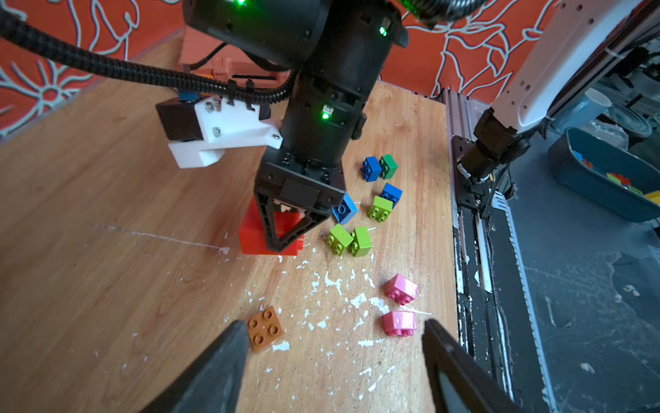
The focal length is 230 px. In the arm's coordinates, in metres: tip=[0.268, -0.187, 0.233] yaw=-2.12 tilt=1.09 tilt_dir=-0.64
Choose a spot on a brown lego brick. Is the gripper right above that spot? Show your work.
Brown lego brick: pixel (264, 324)
Going straight down, the gripper lands at: (302, 359)
Error right in the picture ≈ -0.047 m
Error up in the picture ≈ 0.030 m
Picture right, in the arm's axes = (cos(yaw), sin(yaw)) = (cos(-2.12), sin(-2.12)) = (-0.522, -0.853)
Picture up, in the arm's axes = (-sin(yaw), cos(yaw)) = (0.853, -0.522)
Move = error right · picture right + error up · picture up = -0.047 · (-0.522, -0.853) + 0.030 · (0.853, -0.522) = (0.050, 0.024) m
Goal = tip + move = (0.268, -0.187) + (0.050, 0.024) = (0.318, -0.163) m
Distance to move = √(0.050² + 0.024²) = 0.055 m
Lined up (within 0.02 m)? 0.055 ≥ 0.02, so no
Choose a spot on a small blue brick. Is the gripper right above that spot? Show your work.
Small blue brick: pixel (342, 215)
Going straight down, the gripper lands at: (302, 359)
Error right in the picture ≈ 0.050 m
Error up in the picture ≈ 0.182 m
Picture right, in the arm's axes = (cos(yaw), sin(yaw)) = (cos(-2.12), sin(-2.12)) = (-0.522, -0.853)
Picture up, in the arm's axes = (-sin(yaw), cos(yaw)) = (0.853, -0.522)
Move = error right · picture right + error up · picture up = 0.050 · (-0.522, -0.853) + 0.182 · (0.853, -0.522) = (0.129, -0.138) m
Goal = tip + move = (0.268, -0.187) + (0.129, -0.138) = (0.397, -0.325) m
Distance to move = √(0.129² + (-0.138)²) = 0.189 m
Lined up (within 0.02 m)? 0.189 ≥ 0.02, so no
